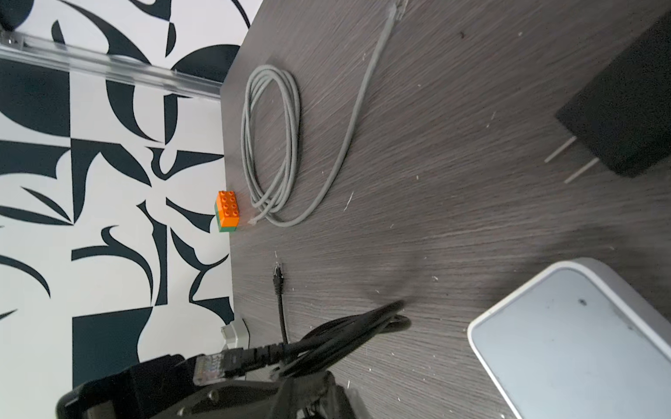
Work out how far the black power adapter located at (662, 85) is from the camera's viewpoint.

115 millimeters.

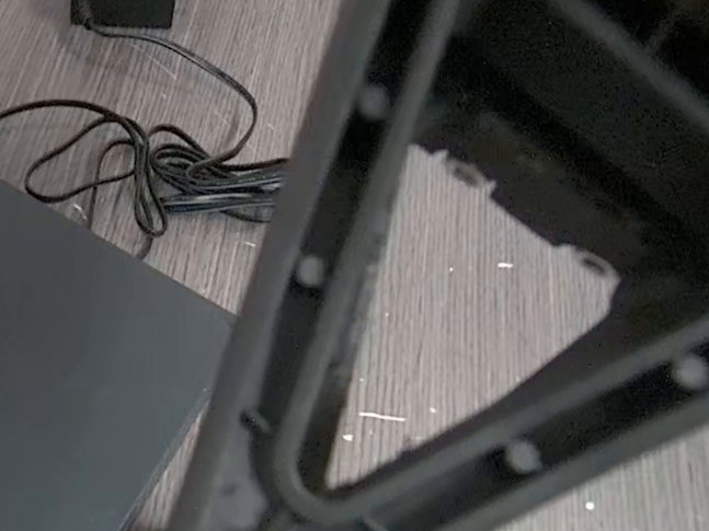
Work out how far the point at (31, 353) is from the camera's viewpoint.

216 millimeters.

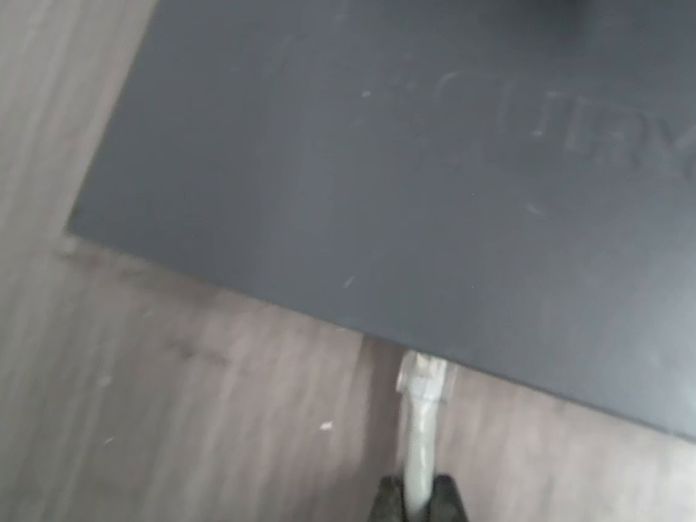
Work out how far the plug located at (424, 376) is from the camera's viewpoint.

91 millimeters.

